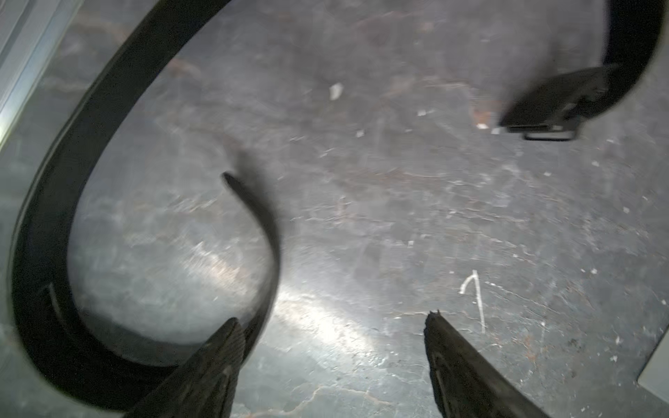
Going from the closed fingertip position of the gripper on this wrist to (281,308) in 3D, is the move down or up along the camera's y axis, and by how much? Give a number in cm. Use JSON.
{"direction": "down", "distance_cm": 3.4}

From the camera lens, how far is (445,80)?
190mm

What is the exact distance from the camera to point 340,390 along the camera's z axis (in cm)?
22.0

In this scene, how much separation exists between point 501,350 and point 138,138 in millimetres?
375

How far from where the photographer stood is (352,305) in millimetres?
208

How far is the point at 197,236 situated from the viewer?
17.6cm

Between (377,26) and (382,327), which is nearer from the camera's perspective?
(377,26)

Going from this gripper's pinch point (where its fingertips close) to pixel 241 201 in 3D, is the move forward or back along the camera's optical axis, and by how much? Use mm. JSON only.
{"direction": "forward", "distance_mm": 81}

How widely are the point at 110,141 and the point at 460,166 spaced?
26.5 centimetres

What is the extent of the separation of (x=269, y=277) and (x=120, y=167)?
0.127 metres

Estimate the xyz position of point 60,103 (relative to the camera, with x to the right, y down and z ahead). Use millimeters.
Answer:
(-174, -59, 149)

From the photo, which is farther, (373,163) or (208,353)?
(373,163)

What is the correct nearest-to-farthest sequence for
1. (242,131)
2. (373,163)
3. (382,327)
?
(242,131), (373,163), (382,327)

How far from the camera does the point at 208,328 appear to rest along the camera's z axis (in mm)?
189

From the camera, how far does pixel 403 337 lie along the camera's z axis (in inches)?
8.79

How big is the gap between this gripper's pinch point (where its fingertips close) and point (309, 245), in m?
0.100

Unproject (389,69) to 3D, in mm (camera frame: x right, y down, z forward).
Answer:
(43, -95, 180)

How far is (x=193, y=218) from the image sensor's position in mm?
173

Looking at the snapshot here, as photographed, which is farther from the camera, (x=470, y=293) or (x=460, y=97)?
(x=470, y=293)

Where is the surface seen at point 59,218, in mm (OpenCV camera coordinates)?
(-181, 10, 154)

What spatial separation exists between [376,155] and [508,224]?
0.485 ft

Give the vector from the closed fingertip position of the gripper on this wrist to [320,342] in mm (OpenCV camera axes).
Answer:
(-12, 67, 113)

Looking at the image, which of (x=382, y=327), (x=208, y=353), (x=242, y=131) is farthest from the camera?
(x=382, y=327)

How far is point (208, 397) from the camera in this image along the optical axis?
0.227 ft

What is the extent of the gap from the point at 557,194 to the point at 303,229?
0.249 metres

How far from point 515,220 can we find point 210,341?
0.861ft

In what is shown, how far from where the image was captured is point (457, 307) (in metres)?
0.229
